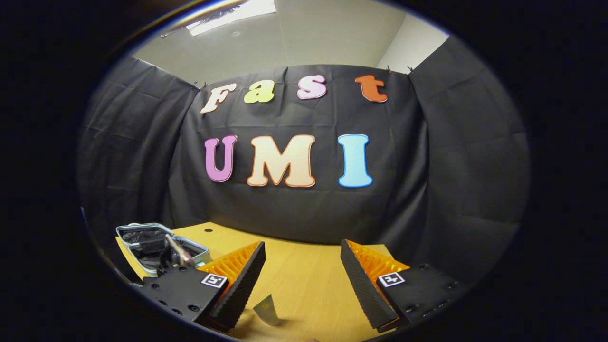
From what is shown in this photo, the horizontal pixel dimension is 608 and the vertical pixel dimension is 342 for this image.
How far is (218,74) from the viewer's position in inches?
62.80

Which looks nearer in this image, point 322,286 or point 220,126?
point 322,286

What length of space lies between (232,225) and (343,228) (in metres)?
0.615

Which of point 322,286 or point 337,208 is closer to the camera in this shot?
point 322,286

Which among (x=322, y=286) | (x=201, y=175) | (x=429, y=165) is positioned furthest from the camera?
(x=201, y=175)

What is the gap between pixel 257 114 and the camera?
82.5 centimetres

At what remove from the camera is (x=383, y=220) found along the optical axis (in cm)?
66.5

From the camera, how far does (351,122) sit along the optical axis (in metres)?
0.750

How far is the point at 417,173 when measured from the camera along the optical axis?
0.668 m

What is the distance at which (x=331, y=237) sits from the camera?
2.257 ft

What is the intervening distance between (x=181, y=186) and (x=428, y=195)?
1.607 metres

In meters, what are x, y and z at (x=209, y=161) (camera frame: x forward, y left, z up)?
(0.793, 0.575, 0.090)

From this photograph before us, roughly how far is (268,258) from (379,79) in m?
1.364

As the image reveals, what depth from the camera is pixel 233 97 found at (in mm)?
891

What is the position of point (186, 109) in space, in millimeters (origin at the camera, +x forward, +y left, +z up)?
(887, 1004, 630)

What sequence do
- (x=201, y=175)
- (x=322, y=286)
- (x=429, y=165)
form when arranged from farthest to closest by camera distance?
(x=201, y=175), (x=429, y=165), (x=322, y=286)

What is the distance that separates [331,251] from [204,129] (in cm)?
114.2

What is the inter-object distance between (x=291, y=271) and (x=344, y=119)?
2.768ft

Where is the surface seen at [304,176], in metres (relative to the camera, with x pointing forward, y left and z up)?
(0.734, -0.002, -0.009)

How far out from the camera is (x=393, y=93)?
743 mm

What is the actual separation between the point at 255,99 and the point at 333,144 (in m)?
0.614

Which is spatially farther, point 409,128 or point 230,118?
point 230,118

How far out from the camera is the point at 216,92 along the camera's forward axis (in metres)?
0.935
